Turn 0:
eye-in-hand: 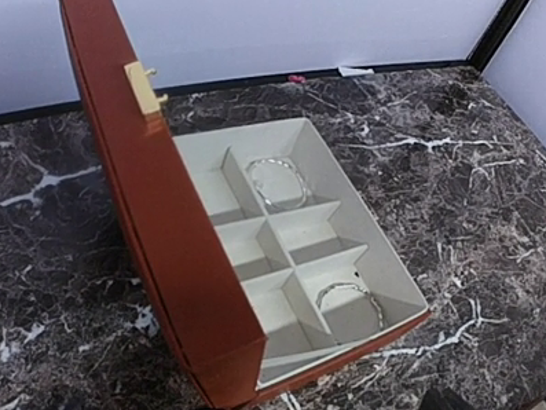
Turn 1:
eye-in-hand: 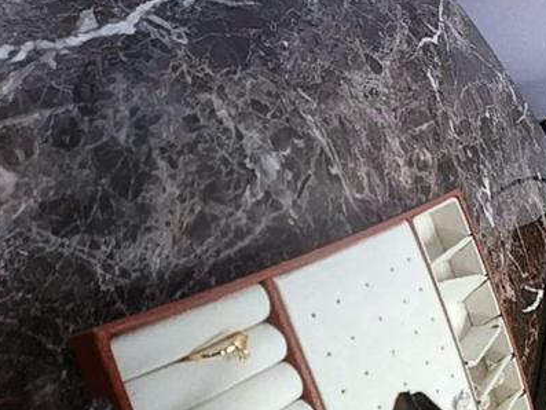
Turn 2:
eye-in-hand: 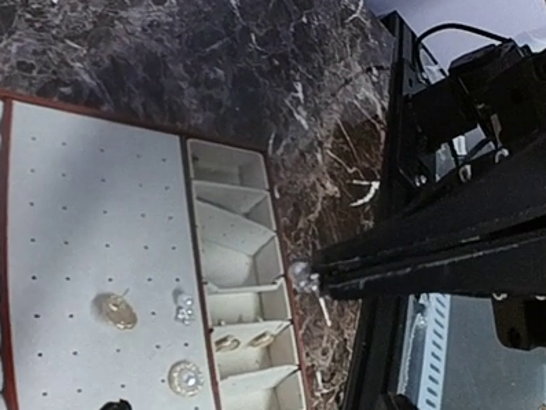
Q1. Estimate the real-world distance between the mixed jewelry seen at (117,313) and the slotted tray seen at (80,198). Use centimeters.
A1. That's roughly 5.0 cm.

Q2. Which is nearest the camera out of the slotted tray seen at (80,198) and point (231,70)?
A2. The slotted tray seen at (80,198).

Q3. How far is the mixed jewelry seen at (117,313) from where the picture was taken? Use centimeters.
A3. Looks like 17.5 cm.

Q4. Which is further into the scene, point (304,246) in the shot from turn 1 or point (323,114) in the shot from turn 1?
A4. That's point (323,114) in the shot from turn 1.

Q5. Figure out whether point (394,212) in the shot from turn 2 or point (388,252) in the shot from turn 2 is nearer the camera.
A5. Point (388,252) in the shot from turn 2, by the look of it.

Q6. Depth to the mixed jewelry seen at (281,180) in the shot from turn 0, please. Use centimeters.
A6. The camera is 48.6 cm from the mixed jewelry seen at (281,180) in the shot from turn 0.

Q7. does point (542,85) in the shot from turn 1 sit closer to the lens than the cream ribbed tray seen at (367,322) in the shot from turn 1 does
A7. no

